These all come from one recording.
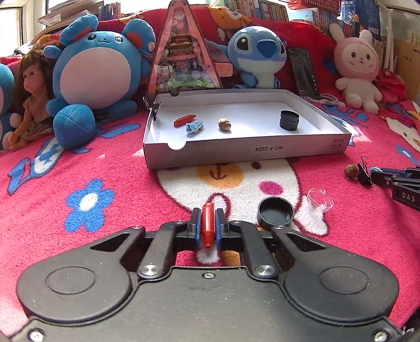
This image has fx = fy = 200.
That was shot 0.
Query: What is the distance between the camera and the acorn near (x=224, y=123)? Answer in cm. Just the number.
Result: 29
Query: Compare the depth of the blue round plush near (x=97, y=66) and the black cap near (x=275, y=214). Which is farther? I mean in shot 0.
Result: blue round plush
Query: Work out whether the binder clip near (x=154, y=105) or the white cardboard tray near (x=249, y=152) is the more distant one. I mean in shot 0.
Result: binder clip
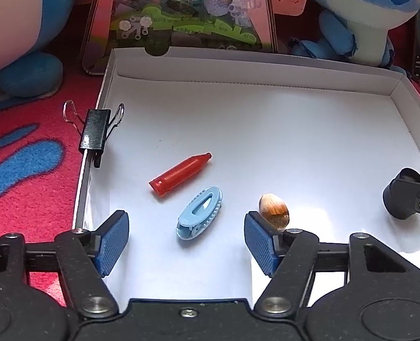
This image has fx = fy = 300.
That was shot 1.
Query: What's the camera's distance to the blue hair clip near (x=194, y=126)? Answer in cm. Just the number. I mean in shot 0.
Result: 29
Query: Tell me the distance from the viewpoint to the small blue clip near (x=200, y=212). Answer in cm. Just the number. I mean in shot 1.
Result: 18
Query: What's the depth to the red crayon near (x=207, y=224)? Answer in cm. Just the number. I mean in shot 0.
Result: 13
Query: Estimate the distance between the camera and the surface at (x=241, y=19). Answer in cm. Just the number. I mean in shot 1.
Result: 23
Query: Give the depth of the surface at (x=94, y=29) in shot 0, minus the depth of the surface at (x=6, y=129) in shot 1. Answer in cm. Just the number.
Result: 8
